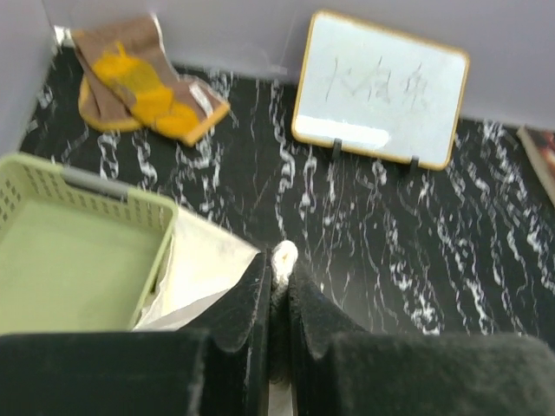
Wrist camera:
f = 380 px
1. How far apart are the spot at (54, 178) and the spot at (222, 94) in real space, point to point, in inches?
approx. 13in
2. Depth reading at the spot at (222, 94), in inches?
approx. 26in
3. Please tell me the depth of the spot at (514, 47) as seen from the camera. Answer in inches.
approx. 26in
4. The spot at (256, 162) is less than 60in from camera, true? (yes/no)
yes
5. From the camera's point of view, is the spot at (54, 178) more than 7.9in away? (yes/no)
yes
